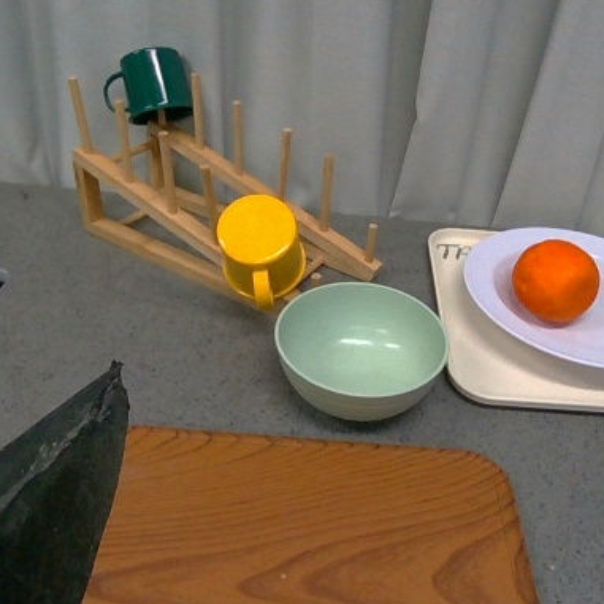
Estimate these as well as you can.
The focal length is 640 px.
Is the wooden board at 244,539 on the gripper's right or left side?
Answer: Left
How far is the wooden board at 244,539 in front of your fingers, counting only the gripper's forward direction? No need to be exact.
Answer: 0.18 meters
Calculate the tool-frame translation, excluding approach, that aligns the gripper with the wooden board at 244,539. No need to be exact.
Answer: Left by 0.06 meters / down by 0.27 meters
